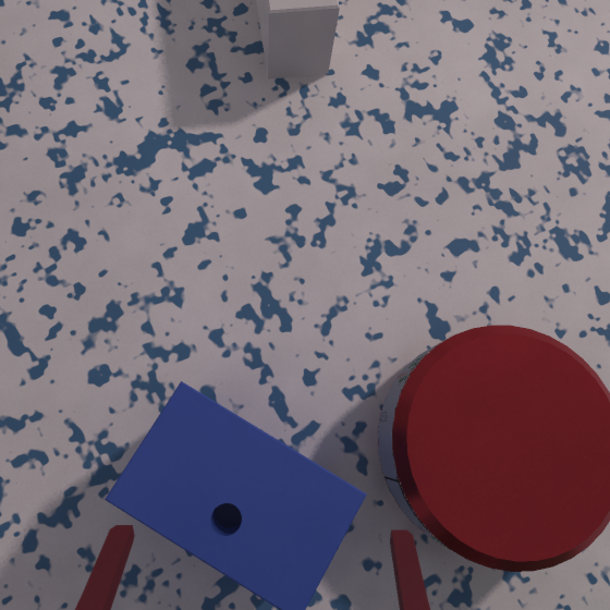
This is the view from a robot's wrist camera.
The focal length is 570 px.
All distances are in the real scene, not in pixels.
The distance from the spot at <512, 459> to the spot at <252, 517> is 9.2 centimetres.
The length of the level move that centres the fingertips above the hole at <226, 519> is 1.1 centimetres.
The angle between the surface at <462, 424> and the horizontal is 0 deg.
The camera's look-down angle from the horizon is 76 deg.
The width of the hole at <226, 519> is 0.9 centimetres.
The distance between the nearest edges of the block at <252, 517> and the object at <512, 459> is 1.5 centimetres.
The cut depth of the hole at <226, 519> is 1.6 centimetres.
